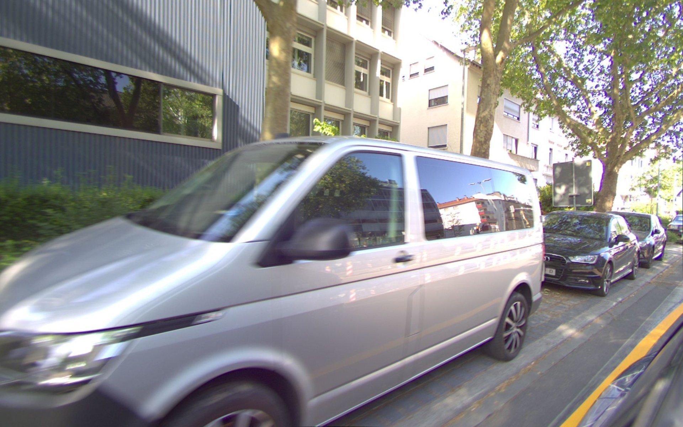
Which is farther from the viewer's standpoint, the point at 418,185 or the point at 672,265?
the point at 672,265

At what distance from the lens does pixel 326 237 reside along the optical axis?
2.90 m

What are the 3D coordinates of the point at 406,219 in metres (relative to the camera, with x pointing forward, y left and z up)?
(2.34, -0.46, -0.06)

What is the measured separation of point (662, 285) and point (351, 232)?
8.22m

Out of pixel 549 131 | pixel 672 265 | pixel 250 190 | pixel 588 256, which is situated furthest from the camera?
pixel 549 131

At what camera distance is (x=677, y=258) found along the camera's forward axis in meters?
11.4

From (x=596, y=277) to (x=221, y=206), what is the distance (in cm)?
672

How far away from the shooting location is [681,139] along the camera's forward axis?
20.0 meters

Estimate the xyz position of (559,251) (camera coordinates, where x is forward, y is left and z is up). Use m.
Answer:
(6.32, -3.98, -0.71)

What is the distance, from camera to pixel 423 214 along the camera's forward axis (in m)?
2.42

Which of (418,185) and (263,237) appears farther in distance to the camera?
(263,237)

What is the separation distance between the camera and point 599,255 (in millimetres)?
6098

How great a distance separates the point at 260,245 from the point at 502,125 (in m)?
30.3

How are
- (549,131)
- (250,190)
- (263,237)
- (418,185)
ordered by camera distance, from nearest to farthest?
1. (250,190)
2. (418,185)
3. (263,237)
4. (549,131)

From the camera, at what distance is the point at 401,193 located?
241cm

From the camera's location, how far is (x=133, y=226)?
6.83 feet

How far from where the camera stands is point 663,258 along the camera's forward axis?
36.9 ft

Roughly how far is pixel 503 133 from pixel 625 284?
973 inches

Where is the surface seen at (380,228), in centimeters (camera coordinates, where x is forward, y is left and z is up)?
(252, -31, -13)

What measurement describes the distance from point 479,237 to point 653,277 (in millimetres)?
7996

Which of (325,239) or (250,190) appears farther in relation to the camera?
(325,239)

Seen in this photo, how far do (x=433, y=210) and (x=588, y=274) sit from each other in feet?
17.2

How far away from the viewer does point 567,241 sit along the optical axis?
6.40 meters
